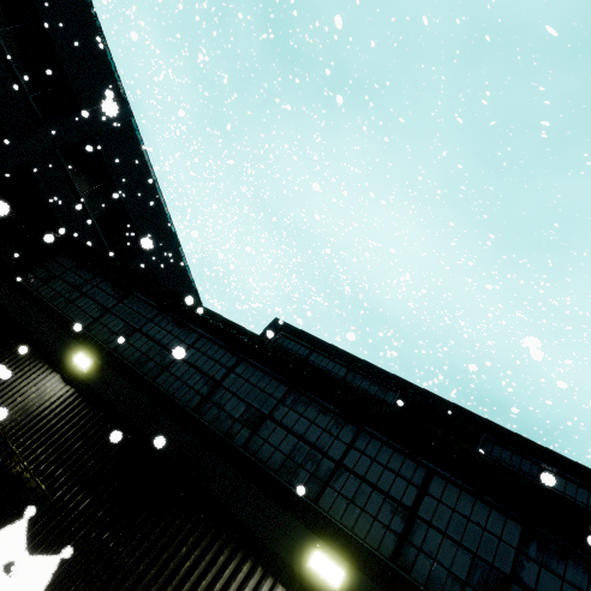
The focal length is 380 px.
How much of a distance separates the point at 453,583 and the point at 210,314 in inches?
238

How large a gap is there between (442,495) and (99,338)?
7.48 metres

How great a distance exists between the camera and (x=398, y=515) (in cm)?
562

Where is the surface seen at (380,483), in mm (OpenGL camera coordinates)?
(1241, -2793, -5949)

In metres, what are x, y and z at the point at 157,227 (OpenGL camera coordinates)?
(-8.19, 4.01, -22.22)

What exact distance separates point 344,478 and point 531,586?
2480 millimetres

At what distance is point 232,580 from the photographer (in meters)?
5.13

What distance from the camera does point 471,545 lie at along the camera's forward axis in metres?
5.31

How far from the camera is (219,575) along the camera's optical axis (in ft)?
17.0

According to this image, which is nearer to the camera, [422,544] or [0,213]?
[0,213]

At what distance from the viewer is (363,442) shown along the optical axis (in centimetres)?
641

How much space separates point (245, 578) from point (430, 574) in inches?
92.5

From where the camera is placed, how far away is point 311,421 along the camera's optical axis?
6764 millimetres

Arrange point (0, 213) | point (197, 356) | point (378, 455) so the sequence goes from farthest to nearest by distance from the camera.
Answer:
point (197, 356)
point (378, 455)
point (0, 213)

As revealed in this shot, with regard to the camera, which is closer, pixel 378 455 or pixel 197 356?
pixel 378 455

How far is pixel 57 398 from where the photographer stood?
7437mm

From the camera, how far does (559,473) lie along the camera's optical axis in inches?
339

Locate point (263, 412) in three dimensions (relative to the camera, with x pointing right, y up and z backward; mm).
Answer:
(-591, -2083, -6962)

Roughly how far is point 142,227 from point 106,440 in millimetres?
16890

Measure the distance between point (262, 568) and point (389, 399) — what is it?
590cm

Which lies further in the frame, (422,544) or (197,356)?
(197,356)

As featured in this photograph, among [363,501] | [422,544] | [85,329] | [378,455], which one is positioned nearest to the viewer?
[422,544]

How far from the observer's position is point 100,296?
9.79 m
